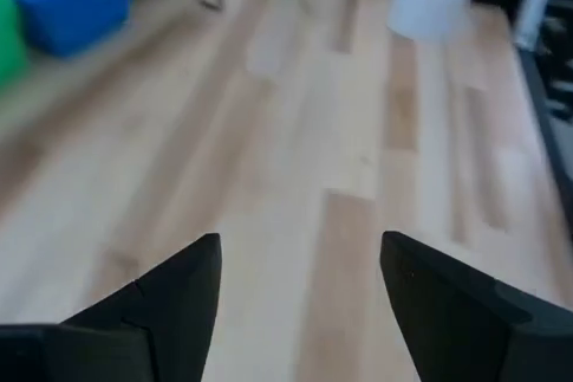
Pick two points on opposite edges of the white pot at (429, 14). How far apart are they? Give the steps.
Physical size ≈ 10.4 cm
Opposite edges: (393, 1), (469, 7)
Size in pixels = √((469 − 393)² + (7 − 1)²) = 76 px
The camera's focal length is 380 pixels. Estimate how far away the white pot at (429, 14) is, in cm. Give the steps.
Distance from the camera = focal length × physical size ÷ size in pixels = 380 × 10.4 ÷ 76 = 52.0 cm
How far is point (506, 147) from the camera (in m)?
0.434
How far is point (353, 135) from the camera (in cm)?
42.1
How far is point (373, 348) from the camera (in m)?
0.289
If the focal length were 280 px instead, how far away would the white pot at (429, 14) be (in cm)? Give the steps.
Distance from the camera = focal length × physical size ÷ size in pixels = 280 × 10.4 ÷ 76 = 38.3 cm
